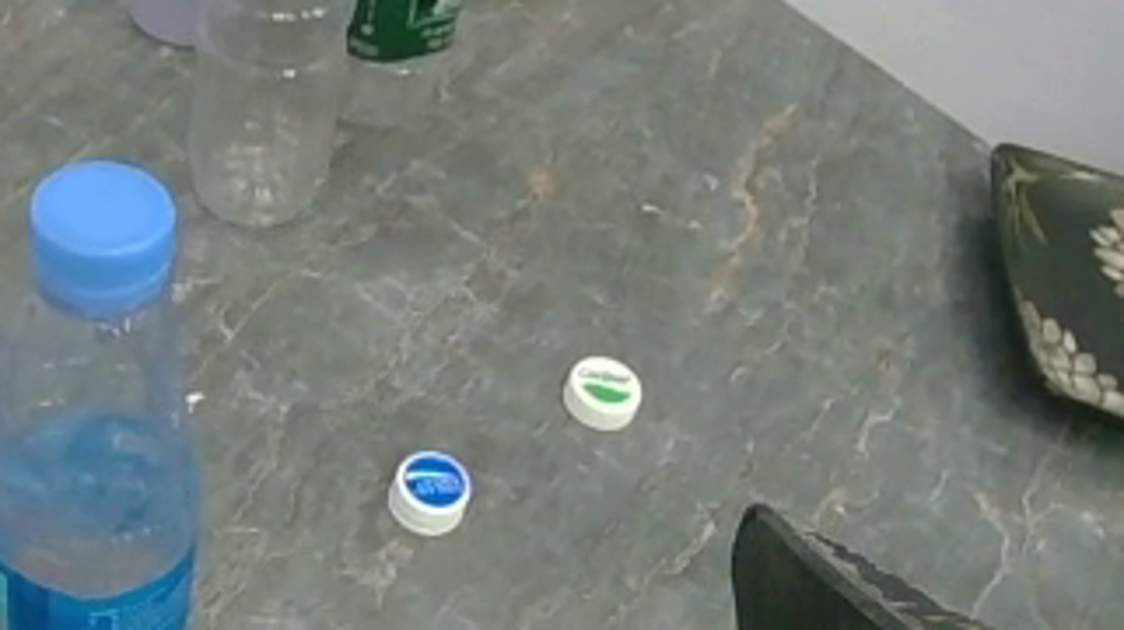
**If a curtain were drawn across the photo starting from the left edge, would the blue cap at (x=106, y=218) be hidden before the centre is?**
yes

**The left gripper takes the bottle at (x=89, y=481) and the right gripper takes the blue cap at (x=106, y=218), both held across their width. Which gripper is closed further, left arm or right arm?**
right arm

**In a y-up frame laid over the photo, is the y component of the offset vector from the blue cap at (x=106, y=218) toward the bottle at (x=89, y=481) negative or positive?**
negative

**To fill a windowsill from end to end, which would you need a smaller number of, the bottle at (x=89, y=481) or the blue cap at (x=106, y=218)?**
the bottle

